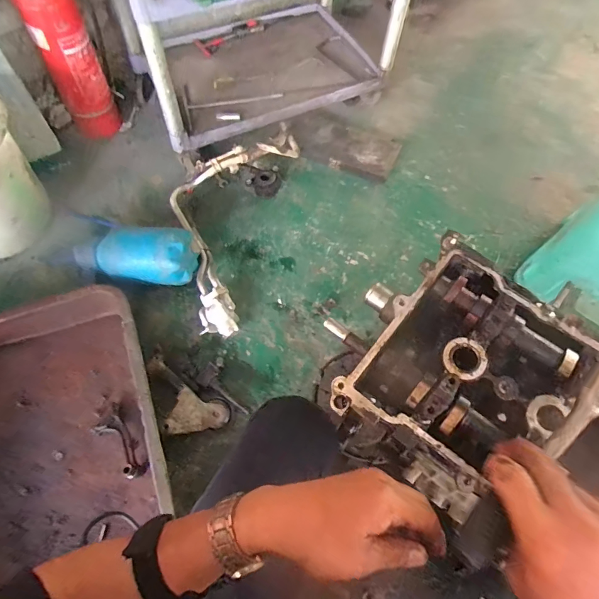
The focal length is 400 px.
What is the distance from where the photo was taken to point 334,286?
1.031 m

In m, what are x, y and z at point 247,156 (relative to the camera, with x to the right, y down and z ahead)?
(-0.138, -0.385, 1.087)

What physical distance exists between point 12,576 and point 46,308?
49.2 centimetres

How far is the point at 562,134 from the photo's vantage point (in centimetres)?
129.0

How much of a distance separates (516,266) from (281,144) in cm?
73.8

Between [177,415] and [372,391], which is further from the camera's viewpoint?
[177,415]

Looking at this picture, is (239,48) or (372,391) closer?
(372,391)

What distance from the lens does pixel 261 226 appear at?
1.092 metres

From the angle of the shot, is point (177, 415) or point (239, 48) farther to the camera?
point (239, 48)

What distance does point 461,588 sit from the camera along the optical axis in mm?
711

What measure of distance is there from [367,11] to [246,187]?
1.100 metres

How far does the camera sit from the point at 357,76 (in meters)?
1.231

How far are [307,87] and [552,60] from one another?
1.012 metres

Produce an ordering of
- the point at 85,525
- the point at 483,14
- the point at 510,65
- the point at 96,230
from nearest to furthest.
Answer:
the point at 85,525 < the point at 96,230 < the point at 510,65 < the point at 483,14

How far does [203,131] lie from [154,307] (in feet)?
1.624

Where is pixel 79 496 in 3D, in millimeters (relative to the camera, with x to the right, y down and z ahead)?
(-402, 360, 741)

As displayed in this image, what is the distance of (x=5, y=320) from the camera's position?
845mm

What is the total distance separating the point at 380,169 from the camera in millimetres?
1209

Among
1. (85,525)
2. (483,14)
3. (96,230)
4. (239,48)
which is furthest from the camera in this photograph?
(483,14)

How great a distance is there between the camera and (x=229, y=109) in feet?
3.569

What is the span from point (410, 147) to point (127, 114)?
0.884 meters

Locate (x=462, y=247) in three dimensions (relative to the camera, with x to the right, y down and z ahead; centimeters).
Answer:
(17.3, -5.5, 42.7)

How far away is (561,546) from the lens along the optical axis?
224mm
